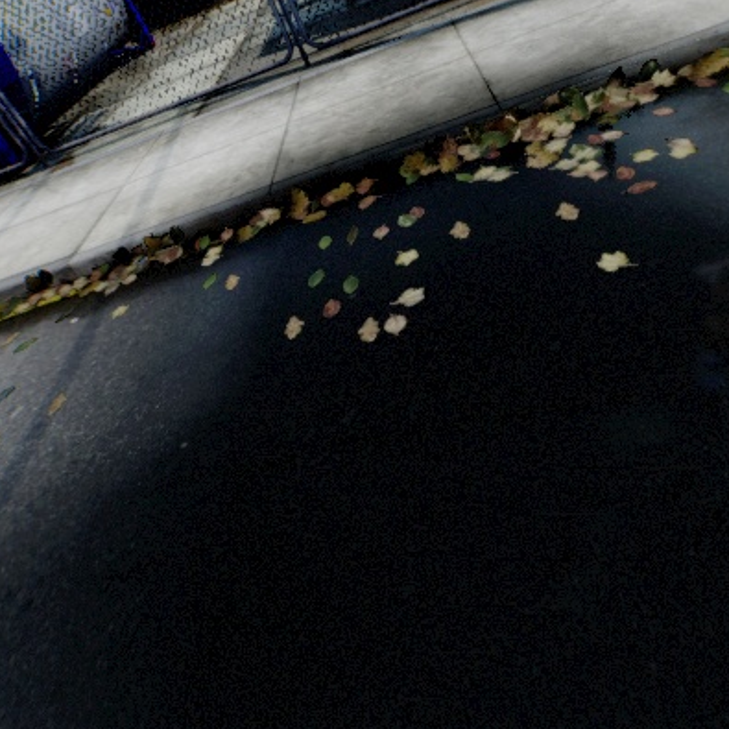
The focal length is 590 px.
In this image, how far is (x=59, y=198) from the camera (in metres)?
6.48

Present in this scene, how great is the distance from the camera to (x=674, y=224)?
2.82 meters

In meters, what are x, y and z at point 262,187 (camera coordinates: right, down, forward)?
(-0.80, -1.43, 4.59)

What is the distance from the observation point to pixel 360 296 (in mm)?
3401

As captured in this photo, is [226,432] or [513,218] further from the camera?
[513,218]

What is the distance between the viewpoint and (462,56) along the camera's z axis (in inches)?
202

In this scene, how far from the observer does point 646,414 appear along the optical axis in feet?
7.17

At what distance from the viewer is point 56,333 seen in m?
4.54

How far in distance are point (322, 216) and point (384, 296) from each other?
1248mm

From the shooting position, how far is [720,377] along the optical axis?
7.11 feet

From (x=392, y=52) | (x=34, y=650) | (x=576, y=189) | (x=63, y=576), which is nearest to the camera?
(x=34, y=650)

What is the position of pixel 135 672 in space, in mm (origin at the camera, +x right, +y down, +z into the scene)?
(-807, 1071, 2298)

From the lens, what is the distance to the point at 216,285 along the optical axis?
4.14 meters

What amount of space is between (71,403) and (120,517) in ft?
3.93

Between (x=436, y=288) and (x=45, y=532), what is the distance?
7.43 feet

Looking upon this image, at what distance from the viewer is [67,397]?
149 inches

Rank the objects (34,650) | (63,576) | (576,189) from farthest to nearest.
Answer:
(576,189) > (63,576) > (34,650)

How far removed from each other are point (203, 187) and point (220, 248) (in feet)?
3.04

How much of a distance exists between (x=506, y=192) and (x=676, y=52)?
1635mm

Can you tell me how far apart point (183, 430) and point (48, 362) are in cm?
171

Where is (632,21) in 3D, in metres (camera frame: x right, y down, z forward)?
(2.13, -2.74, 4.29)

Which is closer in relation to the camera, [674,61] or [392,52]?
[674,61]

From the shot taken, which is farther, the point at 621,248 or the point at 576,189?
the point at 576,189
